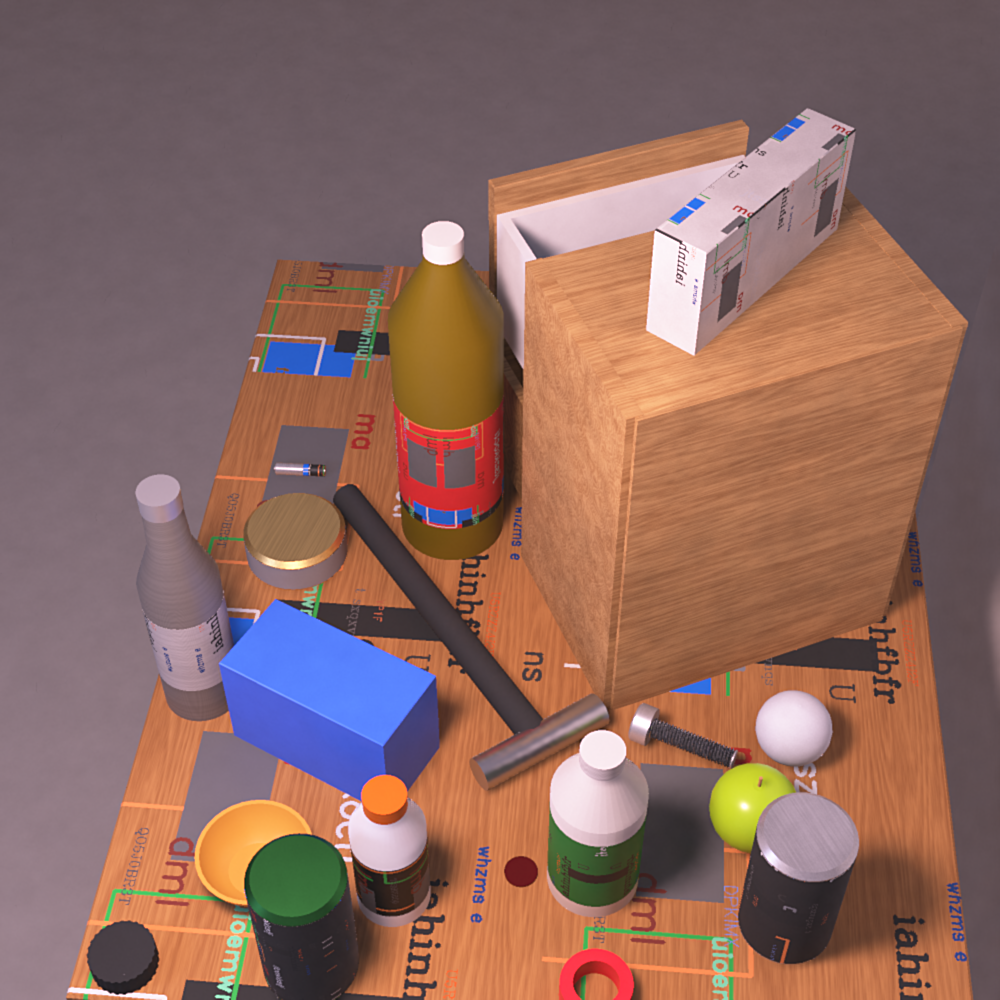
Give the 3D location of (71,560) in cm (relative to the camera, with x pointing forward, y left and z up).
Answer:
(244.8, 65.3, -9.2)

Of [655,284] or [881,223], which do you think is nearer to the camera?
[655,284]

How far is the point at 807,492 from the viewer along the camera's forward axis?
114.9cm

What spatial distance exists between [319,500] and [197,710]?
0.714 ft

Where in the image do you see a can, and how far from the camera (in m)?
[797, 877], 1.024 m

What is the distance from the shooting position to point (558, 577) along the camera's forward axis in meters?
1.272

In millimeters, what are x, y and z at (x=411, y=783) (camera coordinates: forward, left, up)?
(1205, 66, -213)

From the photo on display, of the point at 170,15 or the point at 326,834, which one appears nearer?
the point at 326,834

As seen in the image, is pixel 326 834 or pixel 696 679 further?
pixel 696 679

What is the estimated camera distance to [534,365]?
1177mm

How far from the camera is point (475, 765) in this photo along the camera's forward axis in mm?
1198

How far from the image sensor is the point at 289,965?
104.2cm

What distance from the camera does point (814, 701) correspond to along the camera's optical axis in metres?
1.197

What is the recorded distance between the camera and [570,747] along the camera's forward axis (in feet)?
4.043

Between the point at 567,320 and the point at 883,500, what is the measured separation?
28.8 centimetres

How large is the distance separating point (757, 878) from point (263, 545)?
49.9 centimetres

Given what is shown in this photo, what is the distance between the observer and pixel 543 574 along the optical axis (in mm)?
1312

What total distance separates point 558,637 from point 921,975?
14.98 inches
